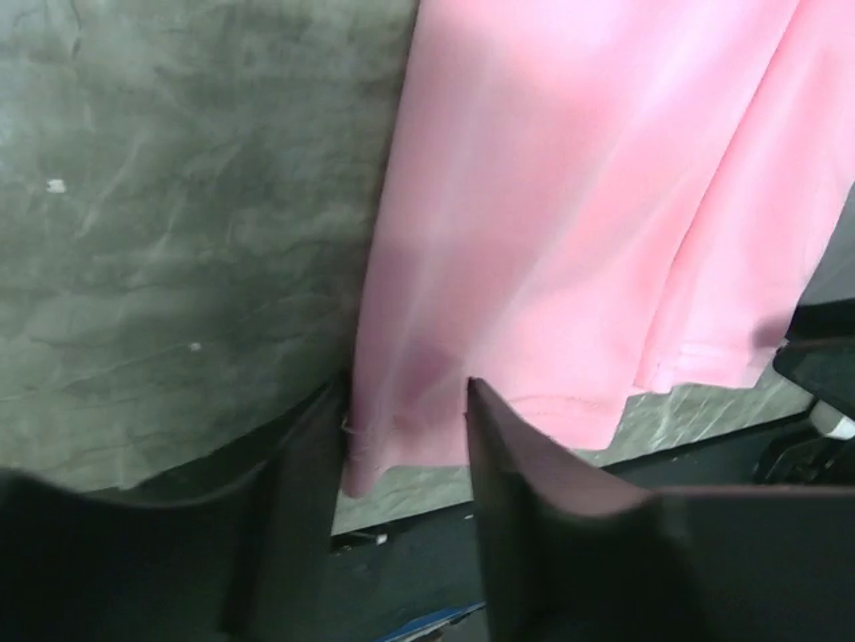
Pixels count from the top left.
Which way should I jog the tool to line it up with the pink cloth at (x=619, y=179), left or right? right
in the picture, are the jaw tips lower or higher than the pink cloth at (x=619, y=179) lower
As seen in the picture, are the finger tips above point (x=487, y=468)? yes
